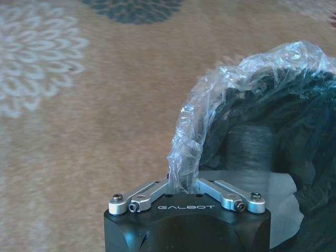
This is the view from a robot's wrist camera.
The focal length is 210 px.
Input: Nearer to camera: the surface at [245, 203], or the surface at [38, 117]?
Output: The surface at [245, 203]
Input: The carpet located at [79, 130] vs the surface at [226, 17]: is the first one nearer the camera? True or false?
Output: True
Input: Need the closer of the surface at [68, 99] and the surface at [233, 198] to the camera.
Output: The surface at [233, 198]
Input: Please report the distance between the lens and the surface at [230, 100]. A rough figure will do. Say it as you would aloud.
Output: Seven inches
Input: For this image, determine the depth of the surface at [302, 76]. A rough figure will do. Say it as you would aloud.
Output: Seven inches
